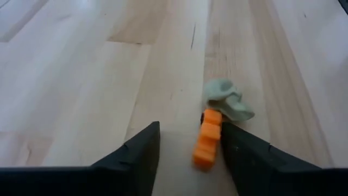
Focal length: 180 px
> Sideways, where's the skull at pixel (228, 101) compared to the fingertips (metres)? Just the number. Use signs: + is right.
+0.020
> Tool frame: the skull at pixel (228, 101)'s up/down offset from the tool axis (metres)? Just the number. Positive means up.
+0.020
> How far into the scene is the skull at pixel (228, 101), counting from the camera (metres)? Just the number.
0.100
